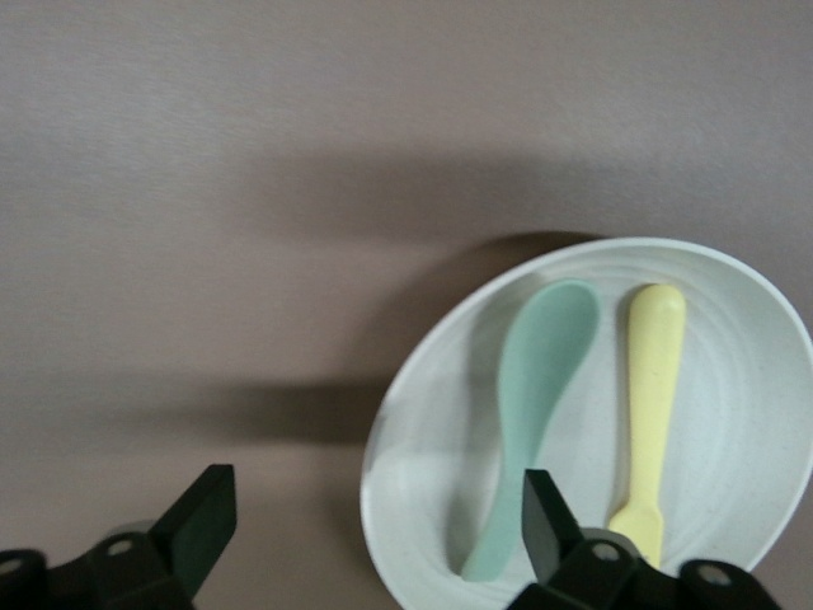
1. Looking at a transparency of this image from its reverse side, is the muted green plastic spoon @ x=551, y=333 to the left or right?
Left.
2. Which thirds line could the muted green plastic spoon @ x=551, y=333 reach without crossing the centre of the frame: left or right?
Right.
